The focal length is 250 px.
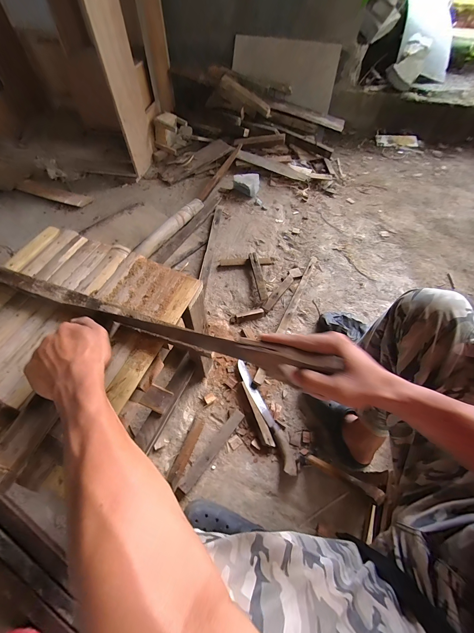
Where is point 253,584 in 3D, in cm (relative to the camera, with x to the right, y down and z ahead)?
(1.6, 25.9, 24.3)

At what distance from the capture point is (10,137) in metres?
1.48

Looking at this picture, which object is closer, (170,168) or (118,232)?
(118,232)

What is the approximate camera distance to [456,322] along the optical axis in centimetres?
38.7

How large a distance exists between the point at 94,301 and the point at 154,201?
3.311ft

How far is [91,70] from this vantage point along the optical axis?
109.2 cm

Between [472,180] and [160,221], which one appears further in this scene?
[472,180]

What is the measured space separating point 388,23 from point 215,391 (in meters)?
2.44

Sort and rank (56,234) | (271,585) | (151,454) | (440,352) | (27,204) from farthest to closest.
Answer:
(27,204) → (151,454) → (56,234) → (440,352) → (271,585)

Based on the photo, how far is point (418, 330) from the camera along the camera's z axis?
1.342 ft

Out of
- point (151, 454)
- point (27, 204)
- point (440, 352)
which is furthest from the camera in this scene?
point (27, 204)

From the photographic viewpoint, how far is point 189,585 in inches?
5.86

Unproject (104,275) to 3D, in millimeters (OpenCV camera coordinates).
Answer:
(-255, -79, 483)

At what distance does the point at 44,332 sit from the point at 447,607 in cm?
65.0

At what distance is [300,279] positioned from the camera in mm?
1053

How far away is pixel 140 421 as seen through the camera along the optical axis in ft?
2.37

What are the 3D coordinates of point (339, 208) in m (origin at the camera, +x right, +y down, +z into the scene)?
(0.539, -0.566, 1.325)

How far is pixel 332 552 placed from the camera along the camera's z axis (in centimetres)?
35.7

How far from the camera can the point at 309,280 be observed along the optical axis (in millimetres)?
1056

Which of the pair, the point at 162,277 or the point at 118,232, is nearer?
the point at 162,277

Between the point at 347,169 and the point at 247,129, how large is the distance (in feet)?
2.12

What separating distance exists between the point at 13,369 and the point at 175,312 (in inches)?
10.07

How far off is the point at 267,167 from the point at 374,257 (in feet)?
2.38
